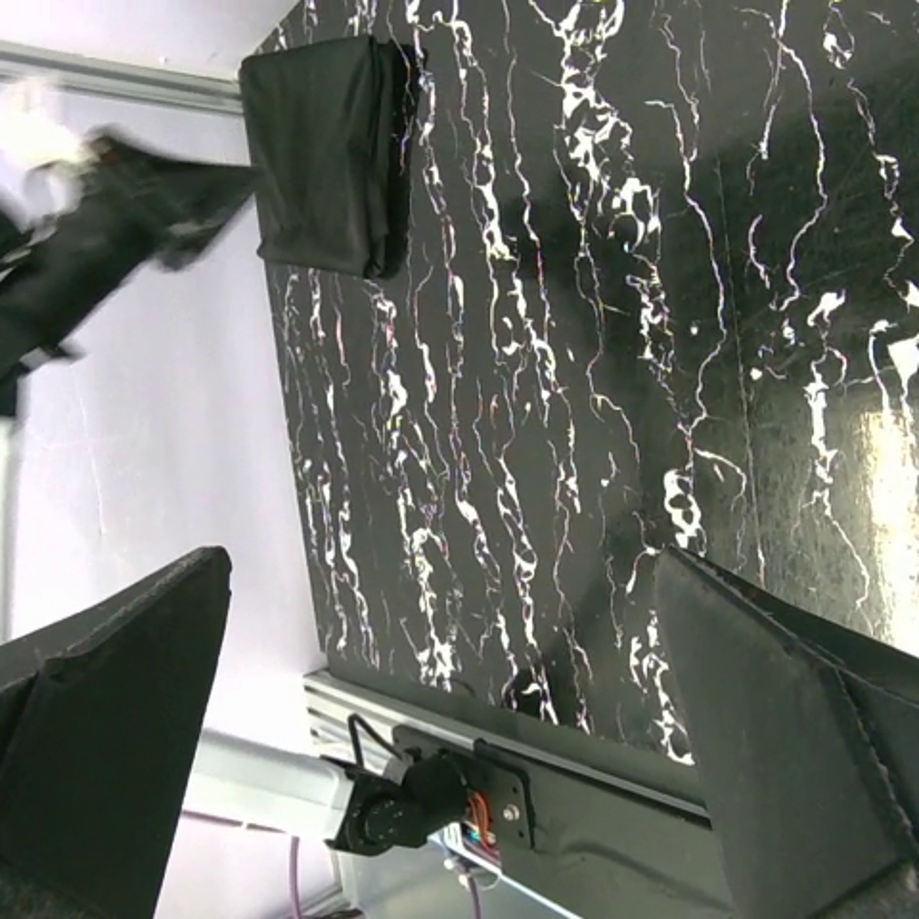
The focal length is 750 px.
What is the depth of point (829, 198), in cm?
39.0
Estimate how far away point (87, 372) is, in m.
0.810
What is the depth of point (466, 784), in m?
0.699
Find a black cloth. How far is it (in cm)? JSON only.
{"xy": [322, 104], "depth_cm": 70.5}
